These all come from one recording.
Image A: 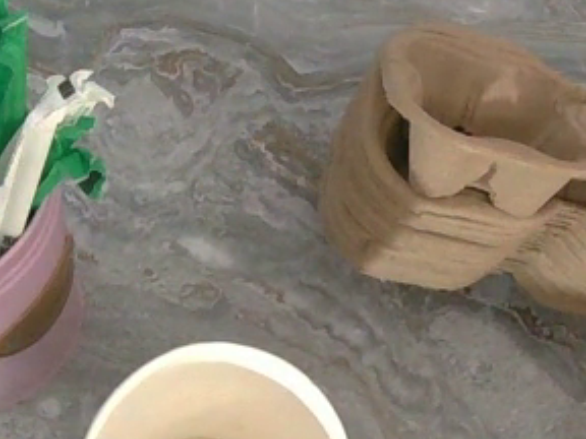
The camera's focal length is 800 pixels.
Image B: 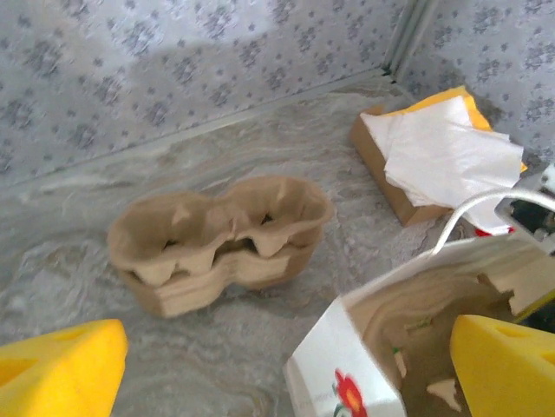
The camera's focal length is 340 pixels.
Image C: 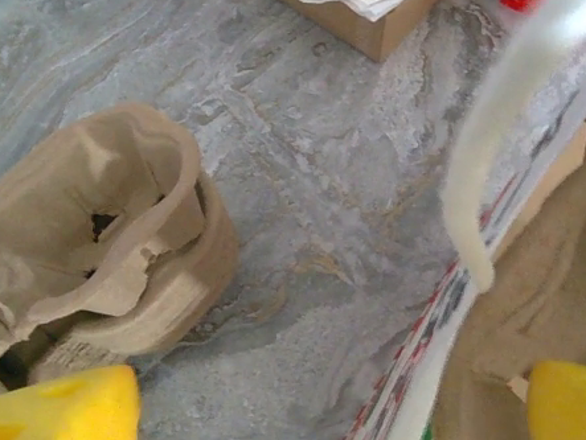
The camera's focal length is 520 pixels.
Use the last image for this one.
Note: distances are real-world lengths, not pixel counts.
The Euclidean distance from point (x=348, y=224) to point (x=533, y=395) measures 11.2in.
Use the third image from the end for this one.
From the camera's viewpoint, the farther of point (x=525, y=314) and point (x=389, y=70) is point (x=525, y=314).
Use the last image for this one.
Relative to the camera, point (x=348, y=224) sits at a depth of 14.8in.
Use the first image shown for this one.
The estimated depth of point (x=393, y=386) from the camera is 17.6in.
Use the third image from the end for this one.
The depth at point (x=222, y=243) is 18.5in.
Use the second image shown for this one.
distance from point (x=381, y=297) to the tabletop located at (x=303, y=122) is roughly 18.5in
